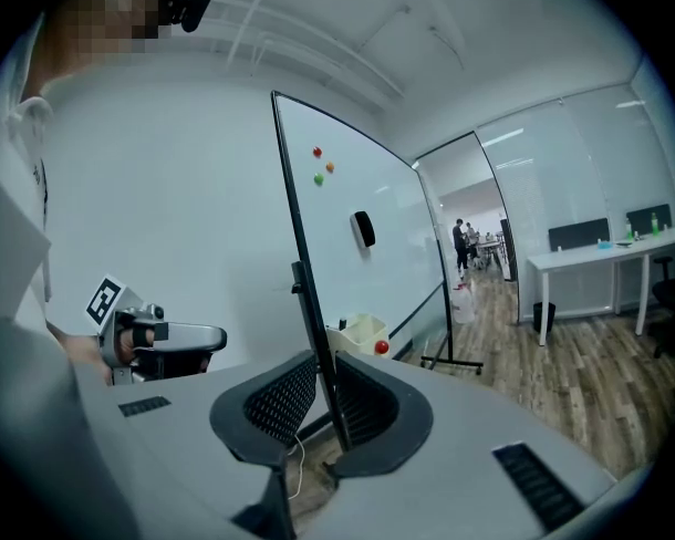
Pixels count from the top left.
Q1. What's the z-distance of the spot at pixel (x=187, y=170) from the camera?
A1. 0.6 meters

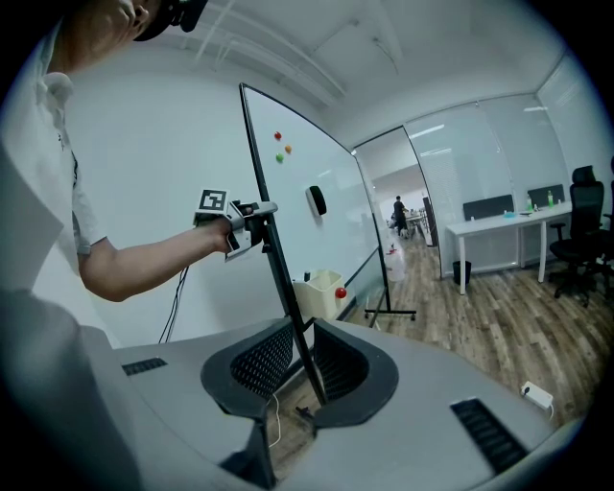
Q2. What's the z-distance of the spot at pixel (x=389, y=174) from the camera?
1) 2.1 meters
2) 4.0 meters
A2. 1

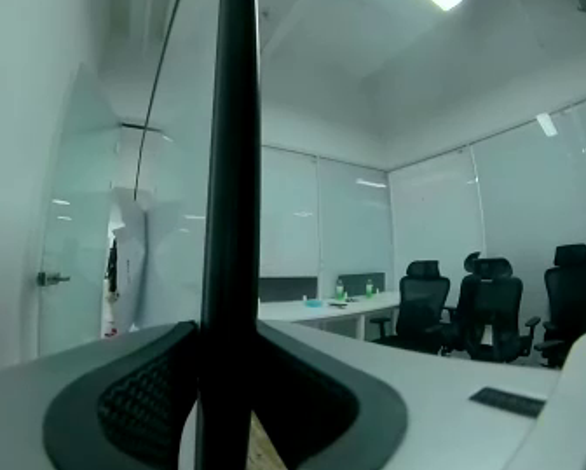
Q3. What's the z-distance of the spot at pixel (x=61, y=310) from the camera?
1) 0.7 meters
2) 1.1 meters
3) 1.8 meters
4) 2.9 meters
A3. 2

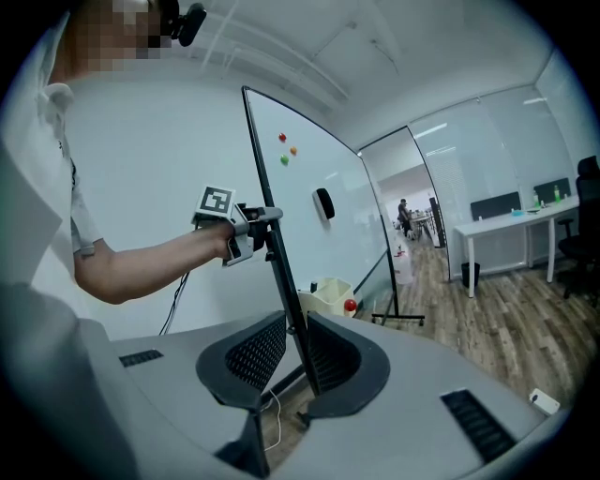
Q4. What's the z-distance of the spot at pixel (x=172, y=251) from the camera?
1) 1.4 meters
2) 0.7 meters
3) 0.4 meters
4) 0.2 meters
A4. 4

